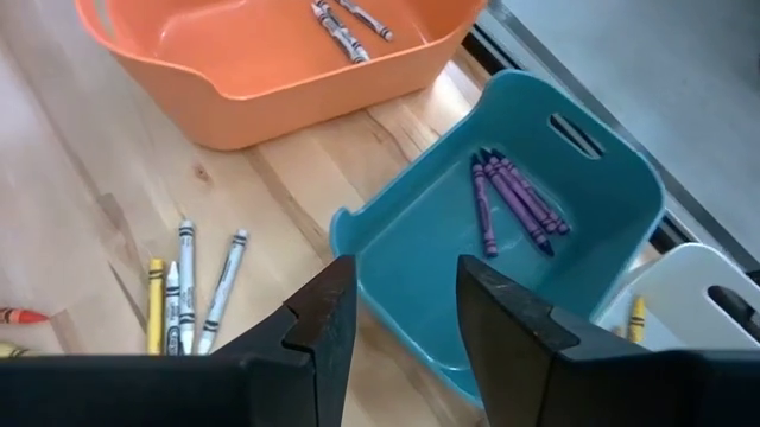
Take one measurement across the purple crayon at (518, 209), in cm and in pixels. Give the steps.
Real span ≈ 9.1 cm
Endpoints: (485, 163), (552, 255)
Span in the image = √((552 − 485)² + (255 − 163)²) = 114 px
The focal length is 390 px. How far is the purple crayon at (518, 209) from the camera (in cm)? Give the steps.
Distance = focal length × real span / span in the image = 390 × 9.1 / 114 = 31.1 cm
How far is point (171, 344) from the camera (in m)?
0.24
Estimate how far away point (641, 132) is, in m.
1.51
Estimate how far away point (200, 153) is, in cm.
30.3
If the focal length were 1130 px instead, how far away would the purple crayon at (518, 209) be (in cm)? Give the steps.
Distance = focal length × real span / span in the image = 1130 × 9.1 / 114 = 90.2 cm
